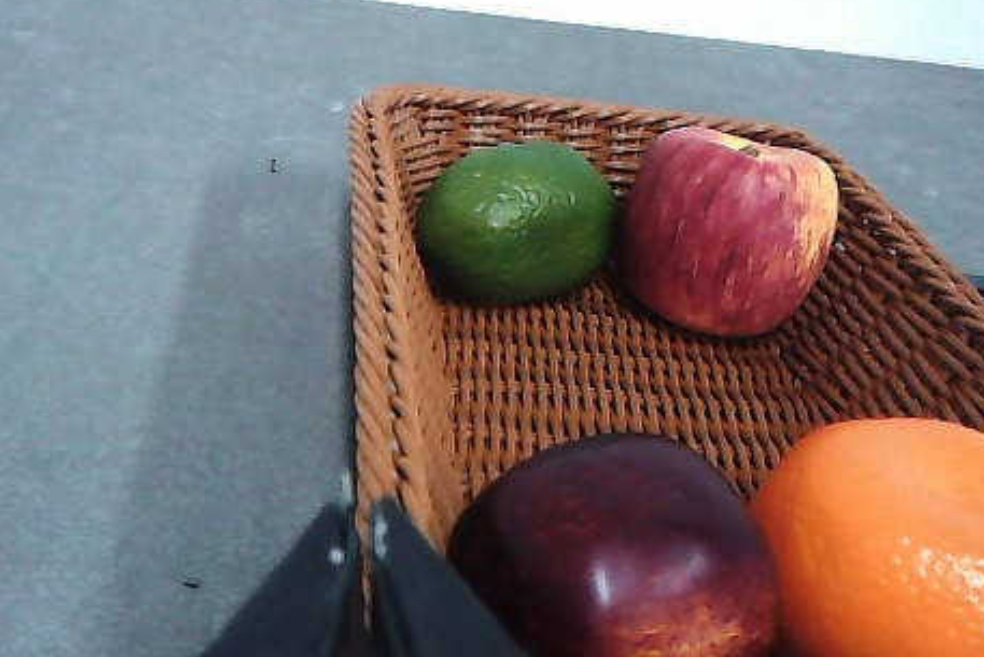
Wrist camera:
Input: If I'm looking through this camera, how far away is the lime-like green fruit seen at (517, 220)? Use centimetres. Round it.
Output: 33 centimetres.
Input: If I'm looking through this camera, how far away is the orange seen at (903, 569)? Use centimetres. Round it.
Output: 20 centimetres.
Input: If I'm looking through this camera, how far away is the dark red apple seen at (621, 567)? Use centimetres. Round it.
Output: 19 centimetres.
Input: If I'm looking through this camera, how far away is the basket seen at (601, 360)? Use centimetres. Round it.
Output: 34 centimetres.
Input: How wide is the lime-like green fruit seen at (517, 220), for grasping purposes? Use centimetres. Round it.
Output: 7 centimetres.
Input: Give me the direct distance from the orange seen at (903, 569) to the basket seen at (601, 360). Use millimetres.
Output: 148 millimetres.
